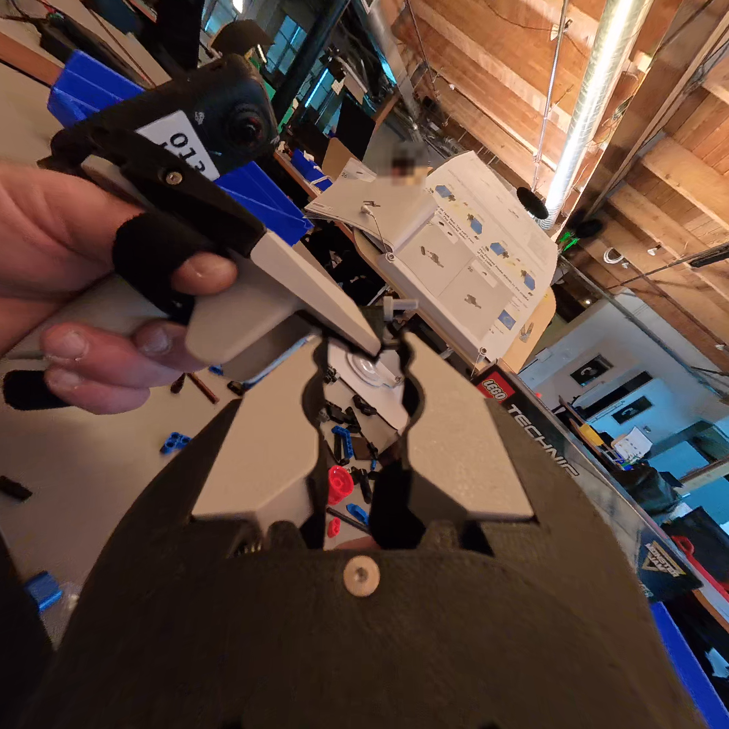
Ranking the surface at (480, 684) and the open manual at (465, 252) by distance from the camera, which comes out farther? Reply in plain English.
=> The open manual at (465, 252) is more distant.
Ranking the surface at (699, 225) and the surface at (455, 191) by distance from the camera, which comes out farther? Reply in plain English.
=> The surface at (699, 225) is more distant.
Ranking the surface at (0, 677) and the surface at (305, 717) by distance from the camera, which comes out farther? Reply in plain English.
=> The surface at (0, 677) is more distant.
Ranking the surface at (556, 510) and the surface at (180, 132) by distance from the camera, which comes out farther? Reply in plain English.
=> The surface at (180, 132) is more distant.
